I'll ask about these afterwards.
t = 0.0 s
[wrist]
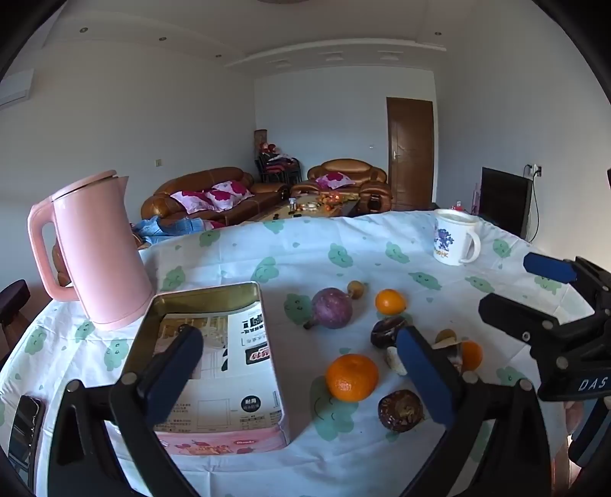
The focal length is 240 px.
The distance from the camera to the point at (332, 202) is 210.0cm.
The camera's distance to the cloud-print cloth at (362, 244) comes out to 46.1cm.
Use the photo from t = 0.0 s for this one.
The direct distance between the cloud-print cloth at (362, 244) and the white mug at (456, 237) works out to 19.3cm.
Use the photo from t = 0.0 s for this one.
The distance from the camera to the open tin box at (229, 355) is 23.8cm.
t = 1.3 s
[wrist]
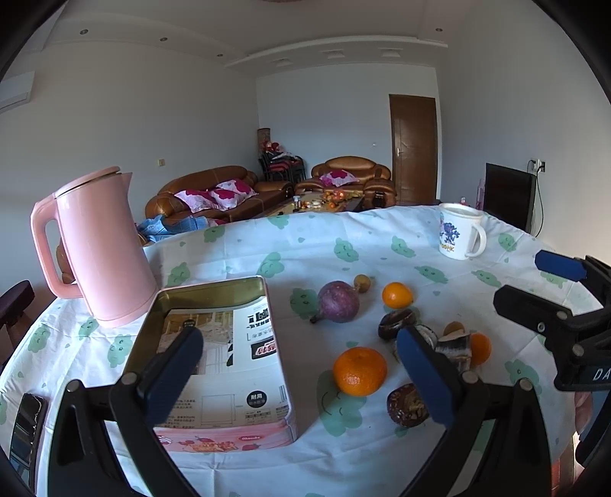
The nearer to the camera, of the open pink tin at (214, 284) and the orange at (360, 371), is the orange.
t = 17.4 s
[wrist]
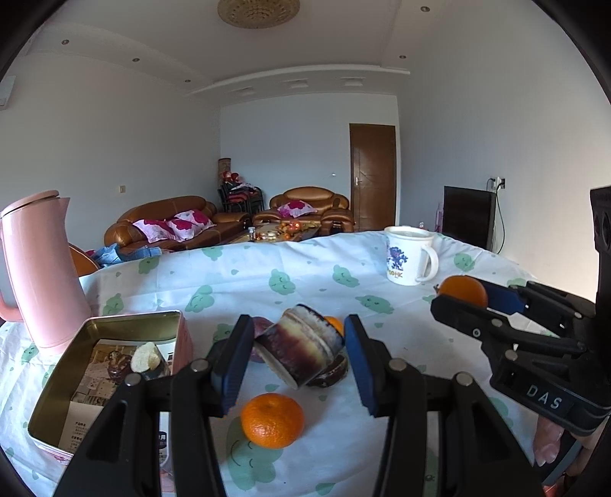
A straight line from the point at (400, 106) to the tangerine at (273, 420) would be 468.8cm long.
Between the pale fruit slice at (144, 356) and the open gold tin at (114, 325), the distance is 10.6cm.
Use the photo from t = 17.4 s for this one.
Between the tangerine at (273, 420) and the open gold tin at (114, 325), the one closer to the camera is the tangerine.
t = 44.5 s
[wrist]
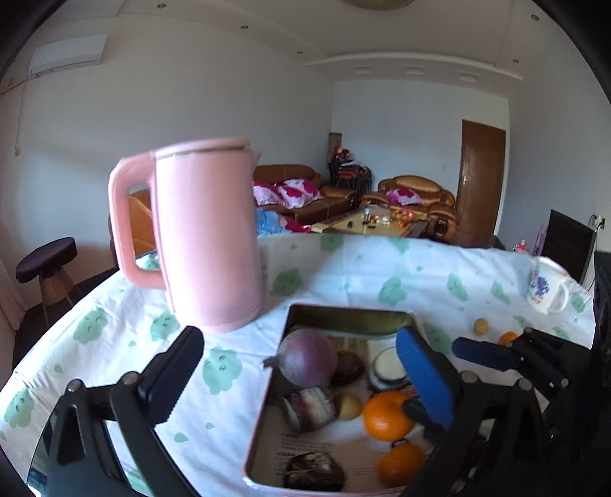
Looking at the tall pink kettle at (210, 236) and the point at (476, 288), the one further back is the point at (476, 288).
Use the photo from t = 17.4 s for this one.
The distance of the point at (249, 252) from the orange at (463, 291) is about 37.4cm.
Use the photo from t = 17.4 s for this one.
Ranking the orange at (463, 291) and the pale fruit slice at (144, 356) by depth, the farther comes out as the pale fruit slice.
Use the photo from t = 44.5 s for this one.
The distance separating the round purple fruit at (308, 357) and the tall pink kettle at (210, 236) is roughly 16.0cm.
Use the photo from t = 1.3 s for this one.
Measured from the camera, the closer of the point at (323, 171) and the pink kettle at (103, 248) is the pink kettle at (103, 248).
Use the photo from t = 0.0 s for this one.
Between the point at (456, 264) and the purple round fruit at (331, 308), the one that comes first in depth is the purple round fruit at (331, 308).
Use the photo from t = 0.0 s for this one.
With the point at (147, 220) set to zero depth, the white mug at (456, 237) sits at -90.5cm.
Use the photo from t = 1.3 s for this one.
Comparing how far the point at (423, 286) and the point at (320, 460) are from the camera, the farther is the point at (423, 286).
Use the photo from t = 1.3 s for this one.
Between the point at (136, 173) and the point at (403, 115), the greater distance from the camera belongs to the point at (403, 115).
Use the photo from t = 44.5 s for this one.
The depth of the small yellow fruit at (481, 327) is 25.1cm.
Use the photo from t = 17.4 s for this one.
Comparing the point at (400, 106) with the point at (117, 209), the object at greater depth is the point at (400, 106).
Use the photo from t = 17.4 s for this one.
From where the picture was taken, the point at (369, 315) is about 31.0cm away.
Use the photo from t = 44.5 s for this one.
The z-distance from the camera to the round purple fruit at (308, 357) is 16.6cm.
